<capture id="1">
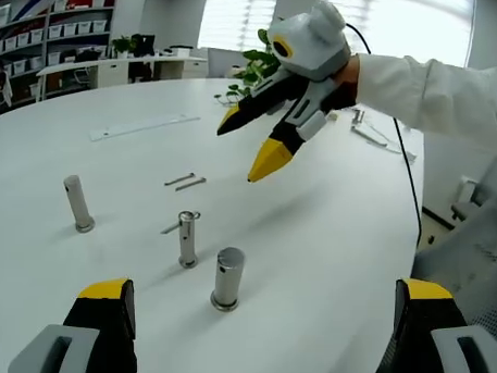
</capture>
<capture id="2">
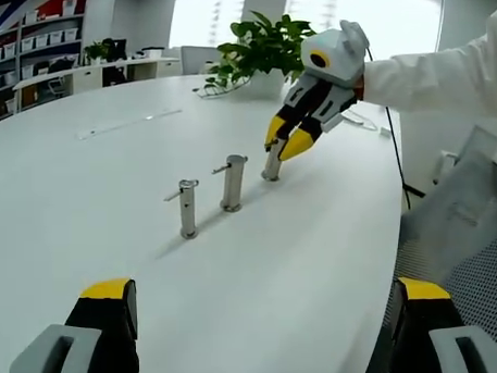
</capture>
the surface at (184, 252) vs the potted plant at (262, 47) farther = potted plant at (262, 47)
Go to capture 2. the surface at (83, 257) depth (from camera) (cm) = 17.8
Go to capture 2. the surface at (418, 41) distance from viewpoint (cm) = 144.6
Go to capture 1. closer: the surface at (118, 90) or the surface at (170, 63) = surface at (118, 90)
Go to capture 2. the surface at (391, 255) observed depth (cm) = 23.7
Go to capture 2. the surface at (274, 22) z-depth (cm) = 223.4
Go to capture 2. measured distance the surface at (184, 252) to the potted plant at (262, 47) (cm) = 78.1
